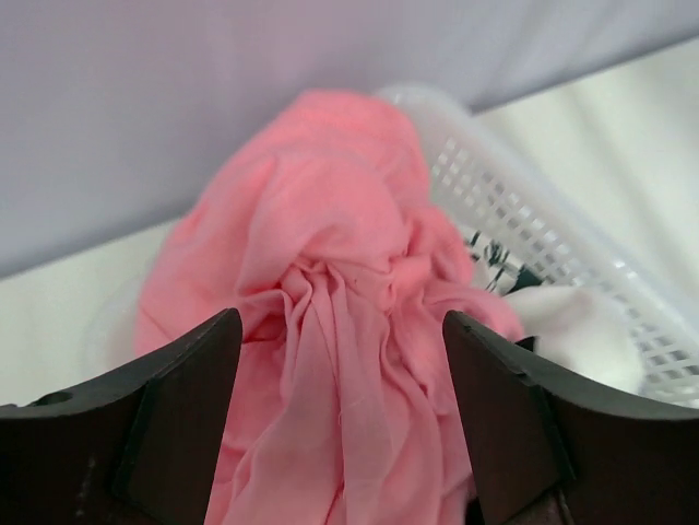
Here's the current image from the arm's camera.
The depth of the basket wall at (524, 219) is 253 millimetres.
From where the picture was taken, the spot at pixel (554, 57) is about 347 millimetres away.
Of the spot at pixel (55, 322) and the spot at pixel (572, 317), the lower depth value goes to the spot at pixel (572, 317).
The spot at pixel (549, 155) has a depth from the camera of 362 millimetres.
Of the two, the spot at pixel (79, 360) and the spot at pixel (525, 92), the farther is the spot at pixel (525, 92).
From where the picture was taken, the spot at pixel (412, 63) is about 287 millimetres away.
